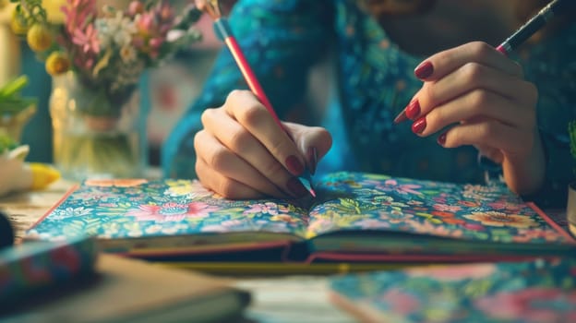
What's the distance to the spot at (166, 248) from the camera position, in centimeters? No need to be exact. The depth is 67 centimeters.
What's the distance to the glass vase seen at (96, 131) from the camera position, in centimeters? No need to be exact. The depth is 105 centimeters.
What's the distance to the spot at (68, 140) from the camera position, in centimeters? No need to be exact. The depth is 105 centimeters.
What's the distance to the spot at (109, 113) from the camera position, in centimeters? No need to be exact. The depth is 104 centimeters.
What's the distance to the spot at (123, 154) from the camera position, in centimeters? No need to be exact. The depth is 106 centimeters.
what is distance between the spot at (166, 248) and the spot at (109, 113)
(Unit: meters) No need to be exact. Somewhere around 0.40 meters.
